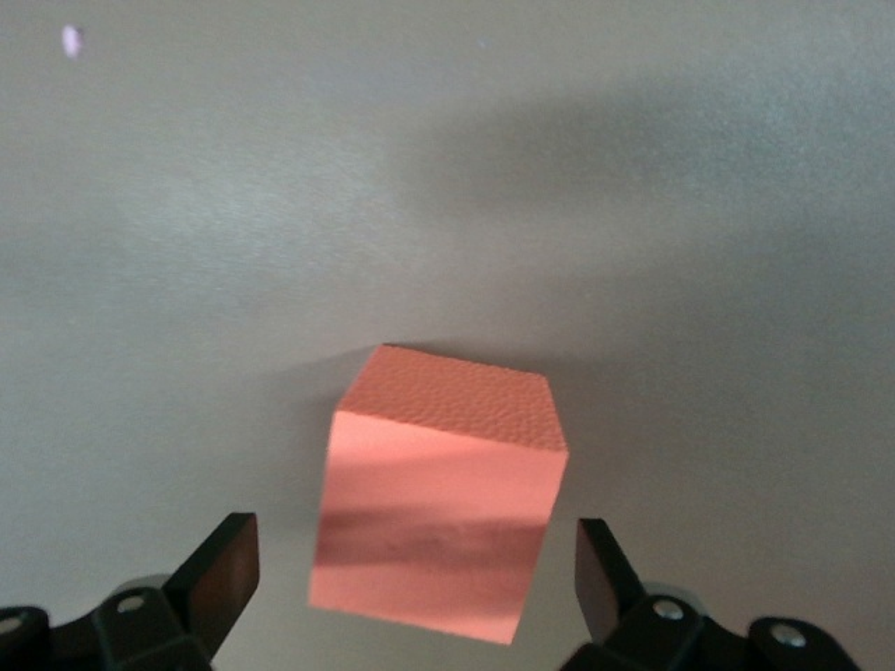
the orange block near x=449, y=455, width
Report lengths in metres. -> About 0.059 metres, judging by the image.
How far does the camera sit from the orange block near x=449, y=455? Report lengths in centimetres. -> I'd say 13.8 centimetres.
